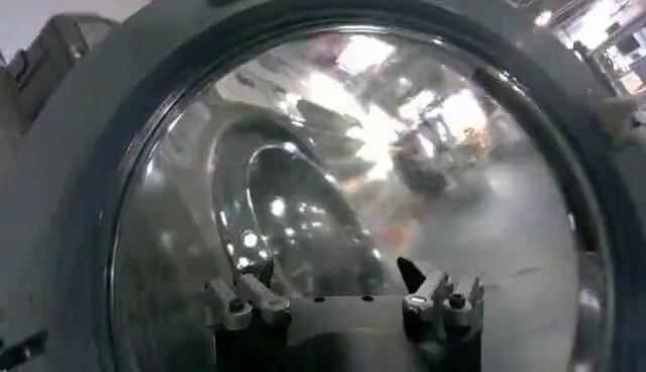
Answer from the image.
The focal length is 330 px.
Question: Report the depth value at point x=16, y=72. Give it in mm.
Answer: It's about 402 mm away.

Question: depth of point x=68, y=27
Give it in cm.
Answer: Looks like 45.4 cm.

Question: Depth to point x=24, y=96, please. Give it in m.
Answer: I'd estimate 0.392 m.

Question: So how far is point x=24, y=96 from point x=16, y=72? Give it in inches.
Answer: About 1.5 in apart.

